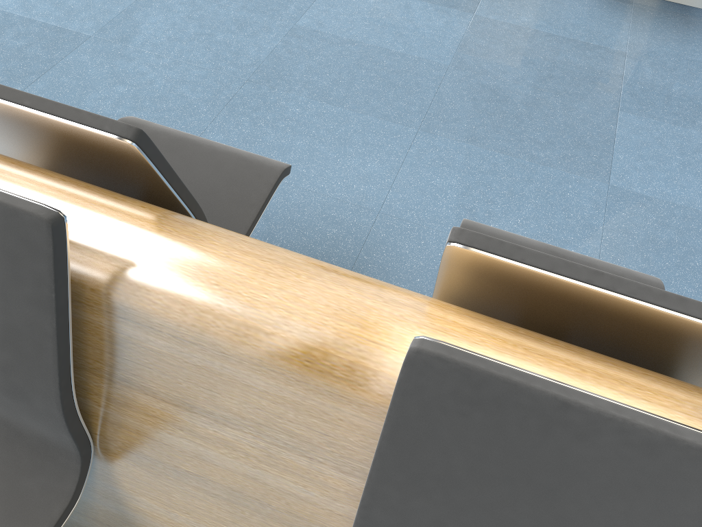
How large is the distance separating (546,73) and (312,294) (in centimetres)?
224

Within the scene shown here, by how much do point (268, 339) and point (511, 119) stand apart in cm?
191

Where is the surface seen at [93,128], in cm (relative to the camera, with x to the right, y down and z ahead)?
(-38, -20, 90)

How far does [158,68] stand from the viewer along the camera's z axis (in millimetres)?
2507

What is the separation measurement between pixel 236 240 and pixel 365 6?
7.79ft

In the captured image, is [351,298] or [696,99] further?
[696,99]

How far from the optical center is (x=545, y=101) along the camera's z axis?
2554 mm

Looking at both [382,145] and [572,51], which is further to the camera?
[572,51]

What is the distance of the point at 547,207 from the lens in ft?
7.05

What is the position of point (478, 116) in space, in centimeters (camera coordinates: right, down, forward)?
(51, -59, 246)

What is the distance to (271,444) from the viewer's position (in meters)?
0.93

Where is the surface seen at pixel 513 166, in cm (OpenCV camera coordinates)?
(61, -36, 228)

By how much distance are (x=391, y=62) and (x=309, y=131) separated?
1.98ft

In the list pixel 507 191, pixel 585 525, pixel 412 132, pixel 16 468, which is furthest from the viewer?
pixel 412 132

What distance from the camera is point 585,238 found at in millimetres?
2066

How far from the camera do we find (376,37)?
2.78 metres

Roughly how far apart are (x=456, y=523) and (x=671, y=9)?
328 cm

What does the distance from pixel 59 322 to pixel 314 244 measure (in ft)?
3.80

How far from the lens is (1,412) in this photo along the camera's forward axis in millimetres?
1019

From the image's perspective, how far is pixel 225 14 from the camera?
281 centimetres

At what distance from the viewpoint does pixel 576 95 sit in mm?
2600

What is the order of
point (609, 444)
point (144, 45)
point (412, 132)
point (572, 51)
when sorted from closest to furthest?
1. point (609, 444)
2. point (412, 132)
3. point (144, 45)
4. point (572, 51)

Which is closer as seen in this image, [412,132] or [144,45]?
[412,132]
